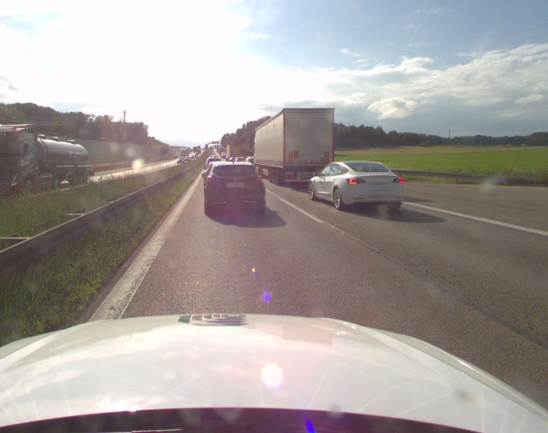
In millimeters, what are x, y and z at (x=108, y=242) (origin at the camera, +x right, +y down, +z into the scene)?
(-2504, 403, 6014)

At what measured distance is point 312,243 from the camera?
7767 mm

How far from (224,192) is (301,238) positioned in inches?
146

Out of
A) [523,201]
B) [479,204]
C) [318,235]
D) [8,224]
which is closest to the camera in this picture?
[8,224]

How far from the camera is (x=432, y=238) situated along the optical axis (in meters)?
8.41

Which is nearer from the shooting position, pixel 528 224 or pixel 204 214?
pixel 528 224

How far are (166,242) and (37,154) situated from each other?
1811 cm

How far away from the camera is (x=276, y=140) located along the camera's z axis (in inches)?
916

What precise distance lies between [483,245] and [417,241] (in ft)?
3.26

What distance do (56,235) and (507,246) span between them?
23.2 ft

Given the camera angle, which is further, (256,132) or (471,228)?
(256,132)

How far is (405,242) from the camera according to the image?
7.95 meters

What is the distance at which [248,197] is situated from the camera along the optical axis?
11236 millimetres

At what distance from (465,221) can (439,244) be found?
3031mm

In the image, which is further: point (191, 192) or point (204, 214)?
point (191, 192)

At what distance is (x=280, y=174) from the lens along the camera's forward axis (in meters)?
23.4

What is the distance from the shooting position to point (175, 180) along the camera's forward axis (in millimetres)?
21568

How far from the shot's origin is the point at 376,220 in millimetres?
10675

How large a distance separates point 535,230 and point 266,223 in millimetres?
5405

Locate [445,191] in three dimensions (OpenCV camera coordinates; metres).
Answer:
(7.23, -1.18, 19.37)

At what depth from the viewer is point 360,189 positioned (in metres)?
12.0

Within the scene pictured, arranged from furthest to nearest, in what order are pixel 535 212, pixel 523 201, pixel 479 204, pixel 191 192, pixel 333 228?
pixel 191 192 > pixel 523 201 > pixel 479 204 > pixel 535 212 > pixel 333 228

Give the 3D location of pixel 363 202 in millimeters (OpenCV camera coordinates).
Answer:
(2380, -427, 12089)
